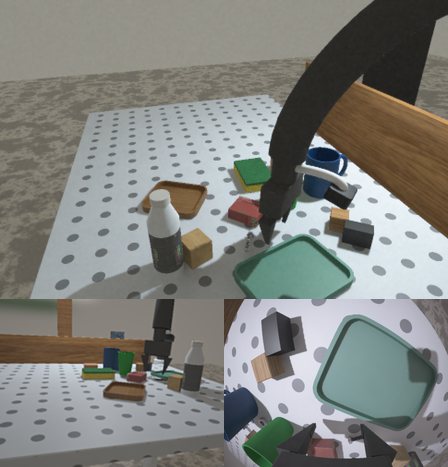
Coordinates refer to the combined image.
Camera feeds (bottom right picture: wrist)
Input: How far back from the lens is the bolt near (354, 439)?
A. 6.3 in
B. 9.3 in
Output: A. 6.3 in
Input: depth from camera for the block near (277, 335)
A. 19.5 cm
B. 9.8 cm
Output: B. 9.8 cm
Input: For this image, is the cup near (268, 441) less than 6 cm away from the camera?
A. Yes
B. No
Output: B. No
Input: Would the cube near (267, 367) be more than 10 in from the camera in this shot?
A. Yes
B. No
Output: B. No
